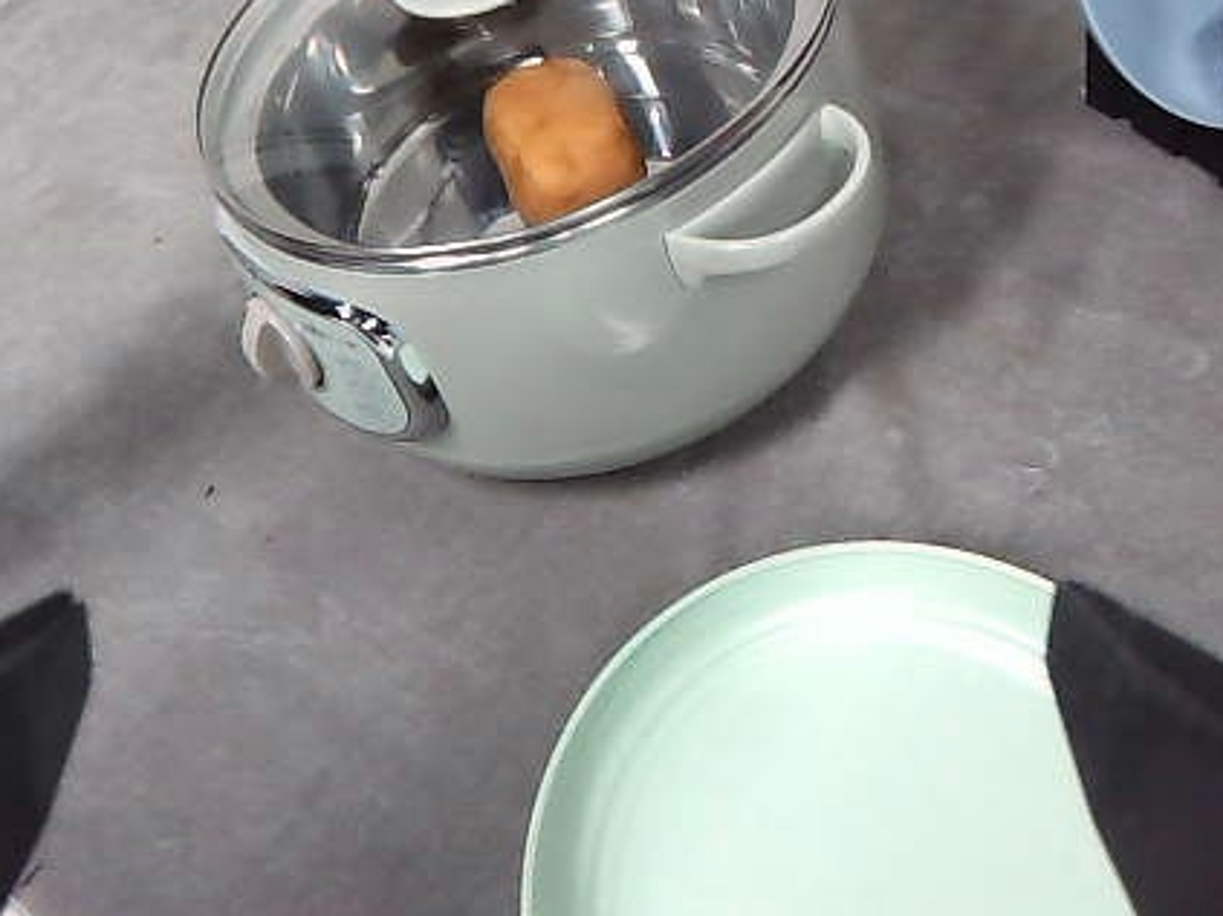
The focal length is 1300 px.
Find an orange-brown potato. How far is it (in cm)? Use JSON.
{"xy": [559, 140], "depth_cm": 48.4}
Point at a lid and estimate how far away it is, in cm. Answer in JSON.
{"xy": [342, 140], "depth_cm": 53.0}
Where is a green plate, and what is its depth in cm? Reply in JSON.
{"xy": [810, 798], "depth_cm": 38.9}
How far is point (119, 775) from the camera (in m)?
0.471
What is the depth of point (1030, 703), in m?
0.388
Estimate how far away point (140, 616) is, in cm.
51.6
